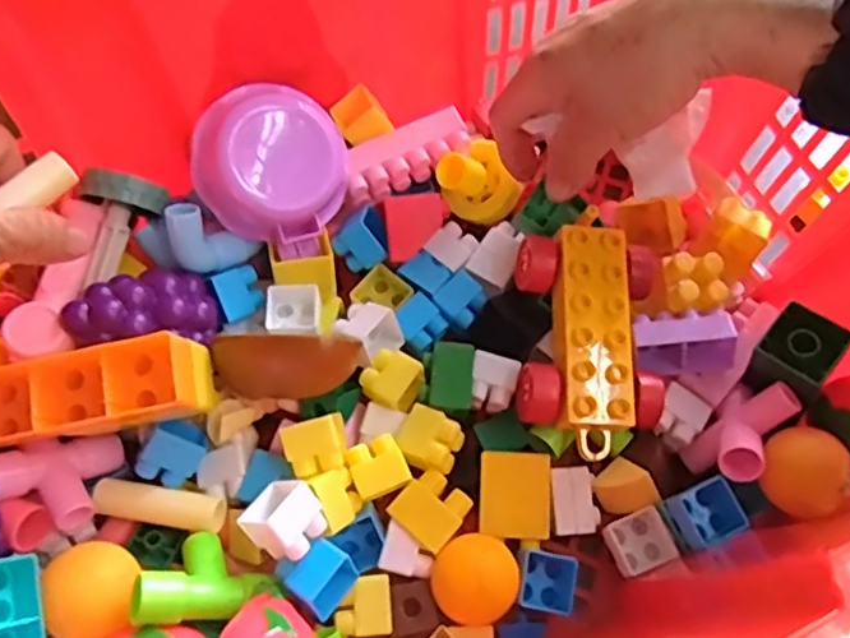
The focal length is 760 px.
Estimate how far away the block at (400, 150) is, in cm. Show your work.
Opposite edges: (348, 183), (469, 133)
Real size ≈ 6.9 cm
Size in pixels = sqrt((469 - 348)^2 + (183 - 133)^2) = 131 px
Distance = focal length * real size / size in pixels = 760 * 6.9 / 131 = 40.0 cm
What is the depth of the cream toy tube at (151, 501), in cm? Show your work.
Opposite edges: (91, 494), (226, 517)
Real size ≈ 5.9 cm
Size in pixels = sqrt((226 - 91)^2 + (517 - 494)^2) = 137 px
Distance = focal length * real size / size in pixels = 760 * 5.9 / 137 = 32.7 cm
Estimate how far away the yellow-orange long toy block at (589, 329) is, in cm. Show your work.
Opposite edges: (586, 226), (600, 461)
Real size ≈ 11.0 cm
Size in pixels = sqrt((600 - 586)^2 + (461 - 226)^2) = 235 px
Distance = focal length * real size / size in pixels = 760 * 11.0 / 235 = 35.6 cm
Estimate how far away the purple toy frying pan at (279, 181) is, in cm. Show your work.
Opposite edges: (282, 84), (283, 258)
Real size ≈ 8.2 cm
Size in pixels = sqrt((283 - 282)^2 + (258 - 84)^2) = 174 px
Distance = focal length * real size / size in pixels = 760 * 8.2 / 174 = 35.8 cm
